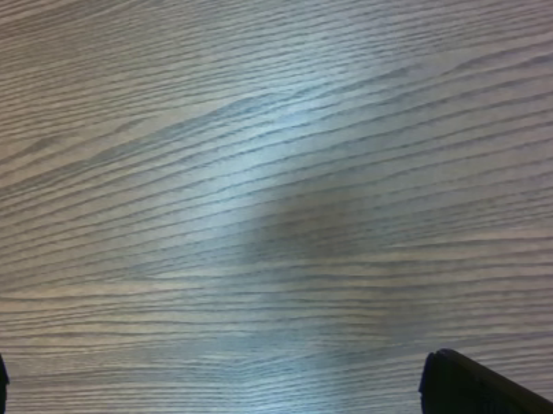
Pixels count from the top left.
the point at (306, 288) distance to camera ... 332 millimetres
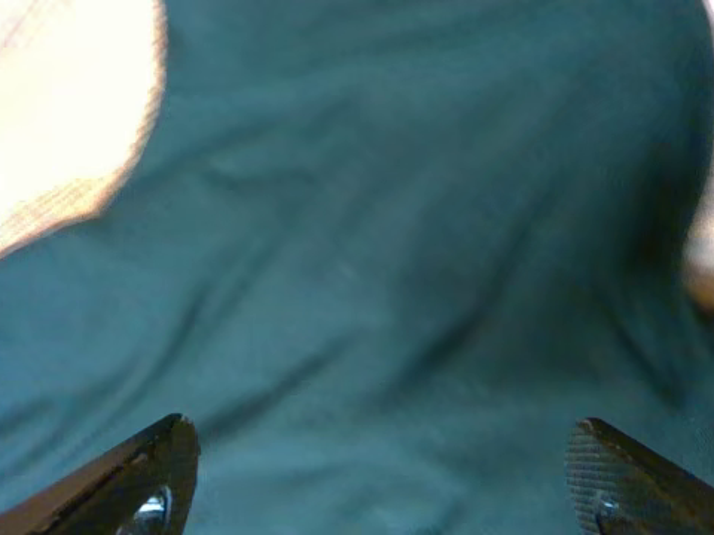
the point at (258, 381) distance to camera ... 255 millimetres
